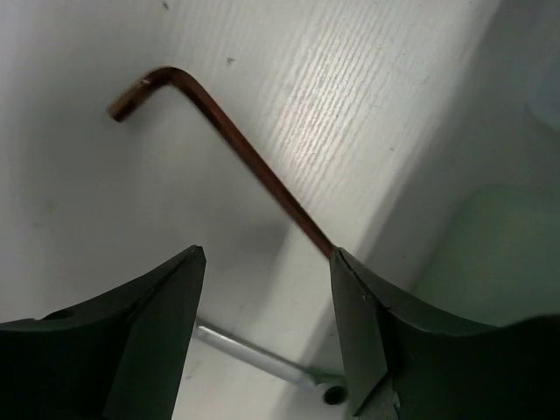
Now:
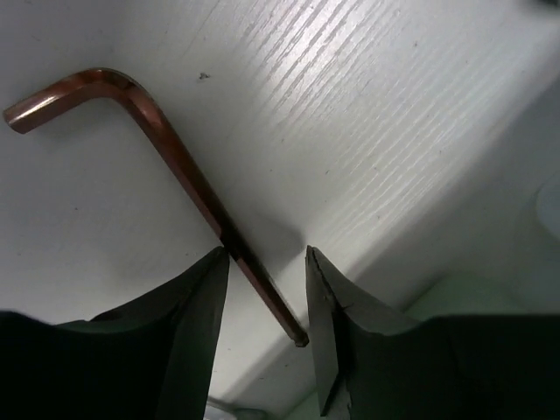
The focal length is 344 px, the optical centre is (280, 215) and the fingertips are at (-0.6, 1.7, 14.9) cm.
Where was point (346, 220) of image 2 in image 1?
[366, 157]
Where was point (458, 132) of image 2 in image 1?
[434, 64]
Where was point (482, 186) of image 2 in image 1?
[475, 104]
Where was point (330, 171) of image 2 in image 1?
[338, 116]
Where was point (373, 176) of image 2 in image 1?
[376, 114]
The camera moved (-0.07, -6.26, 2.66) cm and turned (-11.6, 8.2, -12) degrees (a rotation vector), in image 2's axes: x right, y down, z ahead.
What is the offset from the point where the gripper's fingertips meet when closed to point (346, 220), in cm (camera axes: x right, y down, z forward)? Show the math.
In image 1: (366, 157)
Lens distortion: small
Corrected for the turn = (366, 157) rotated by (11.6, -8.2, 12) degrees = (336, 100)
Shift in y = 100 − 220 = -120 px
Pixels from centre = 100 − 215 = -115 px
Depth = (focal length × move down − pixels from centre × move ahead) ÷ shift = (344 × (-6.26) − (-115) × 2.66) ÷ (-120) = (-2153.44 − (-305.9)) ÷ (-120) = -1847.54 ÷ (-120) = 15.4 cm
Right of the camera = (x − centre x) × depth ÷ focal length = (346 − 280) × 15.4 ÷ 344 = 3.0 cm
Down from the camera = (y − centre y) × depth ÷ focal length = (220 − 215) × 15.4 ÷ 344 = 0.2 cm
Offset = (right, down, depth) − fingertips = (3.0, 0.2, 15.4) − (-0.6, 1.7, 14.9) = (3.6, -1.5, 0.5) cm
Is that point where the fingertips would close? maybe
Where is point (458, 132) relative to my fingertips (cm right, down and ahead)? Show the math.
In image 1: (434, 64)
Lens distortion: small
Corrected for the turn = (434, 64) rotated by (11.6, -8.2, 12) degrees = (427, 19)
Shift in y = 19 − 132 = -113 px
Pixels from centre = 19 − 215 = -196 px
Depth = (focal length × move down − pixels from centre × move ahead) ÷ shift = (344 × (-6.26) − (-196) × 2.66) ÷ (-113) = (-2153.44 − (-521.36)) ÷ (-113) = -1632.08 ÷ (-113) = 14.4 cm
Right of the camera ≈ 7.6 cm
Down from the camera ≈ -3.5 cm
Offset = (right, down, depth) − fingertips = (7.6, -3.5, 14.4) − (-0.6, 1.7, 14.9) = (8.2, -5.2, -0.5) cm
Is that point where the fingertips would close? no
